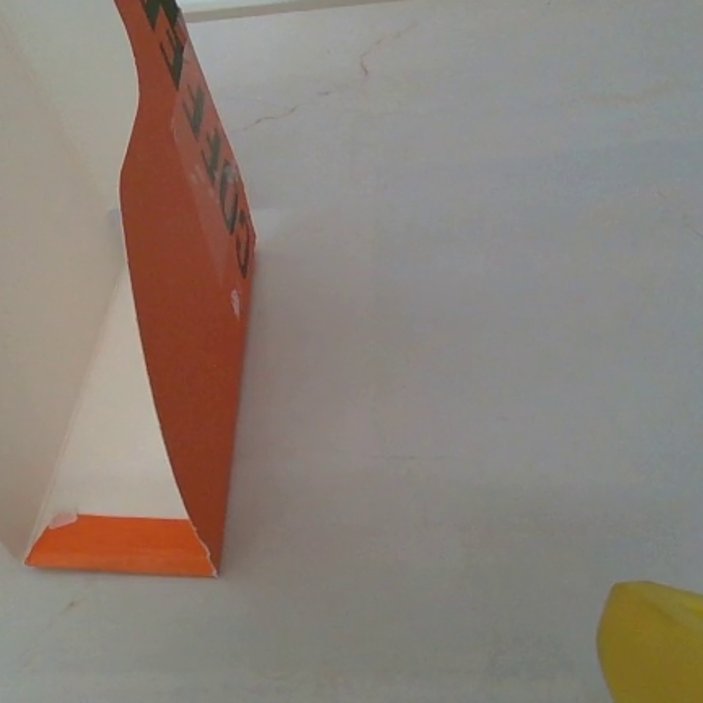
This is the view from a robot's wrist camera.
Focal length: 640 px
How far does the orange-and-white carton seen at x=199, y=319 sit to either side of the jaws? left 2.1 cm
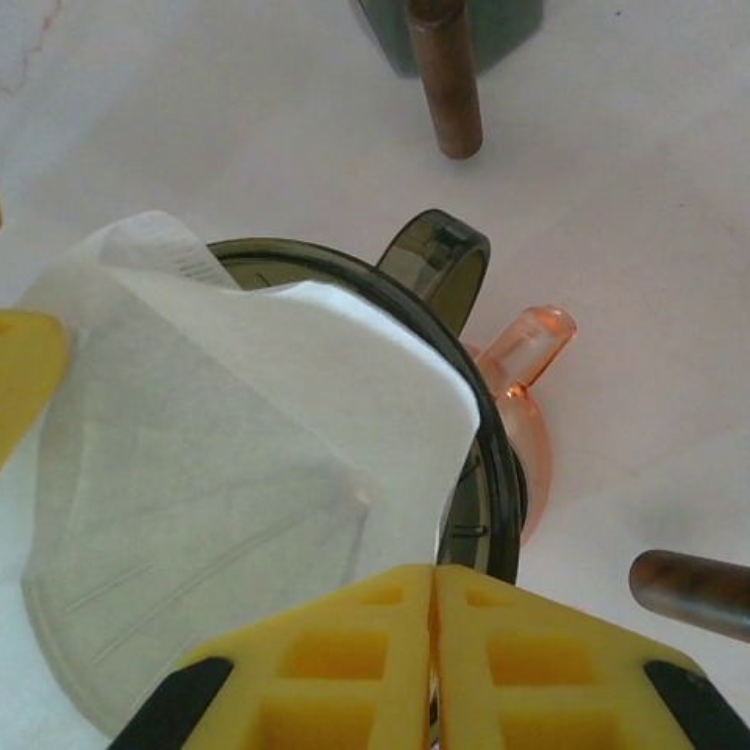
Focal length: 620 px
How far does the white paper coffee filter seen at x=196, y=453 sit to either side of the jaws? left 5.0 cm
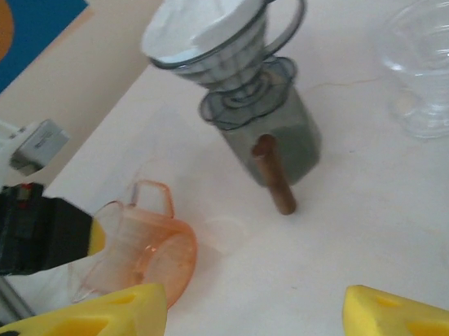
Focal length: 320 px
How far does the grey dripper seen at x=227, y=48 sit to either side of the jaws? left 1.8 cm
